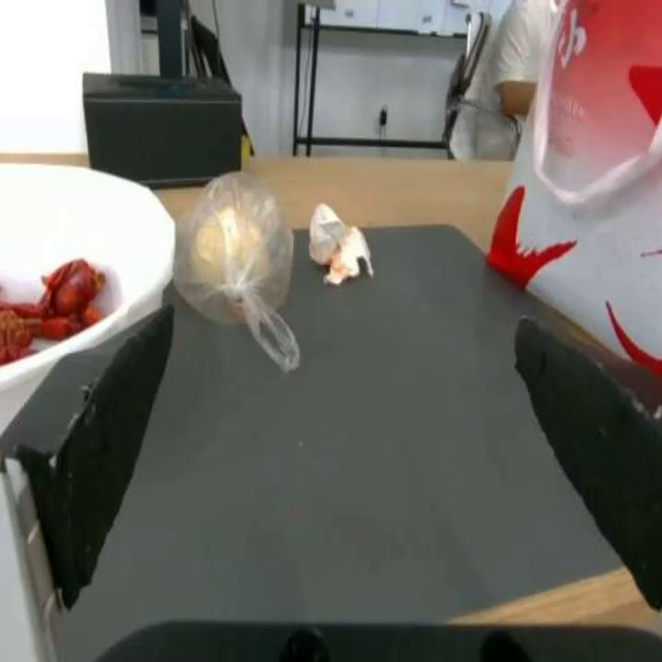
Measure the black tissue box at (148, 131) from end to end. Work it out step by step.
Physical span ≈ 19.7 cm
Opposite edges: (86, 129), (241, 135)
Span in the image = √((241 - 86)² + (135 - 129)²) = 155 px
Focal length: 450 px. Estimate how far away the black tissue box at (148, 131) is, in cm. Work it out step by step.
Distance from the camera = focal length × physical span / span in the image = 450 × 19.7 / 155 = 57.2 cm
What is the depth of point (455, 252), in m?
0.553
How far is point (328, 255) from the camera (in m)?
0.473
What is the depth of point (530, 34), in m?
2.021
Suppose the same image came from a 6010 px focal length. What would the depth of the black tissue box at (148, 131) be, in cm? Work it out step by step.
Distance from the camera = focal length × physical span / span in the image = 6010 × 19.7 / 155 = 763.9 cm
